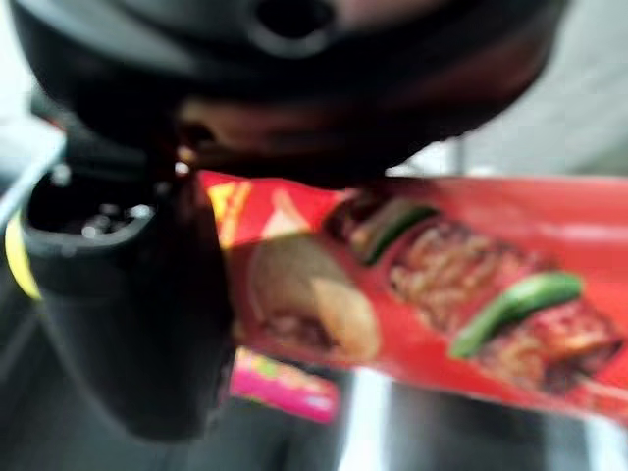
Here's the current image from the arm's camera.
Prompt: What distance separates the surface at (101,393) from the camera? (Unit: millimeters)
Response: 71 millimeters

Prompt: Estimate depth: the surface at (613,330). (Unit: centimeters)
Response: 6.0 centimeters

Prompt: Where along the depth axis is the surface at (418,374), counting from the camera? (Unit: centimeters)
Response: 7.5 centimeters

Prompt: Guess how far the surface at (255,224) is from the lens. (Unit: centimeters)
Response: 8.4 centimeters

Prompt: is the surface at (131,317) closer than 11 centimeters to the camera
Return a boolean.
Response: true

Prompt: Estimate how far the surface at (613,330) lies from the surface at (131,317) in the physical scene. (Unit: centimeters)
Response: 9.8 centimeters

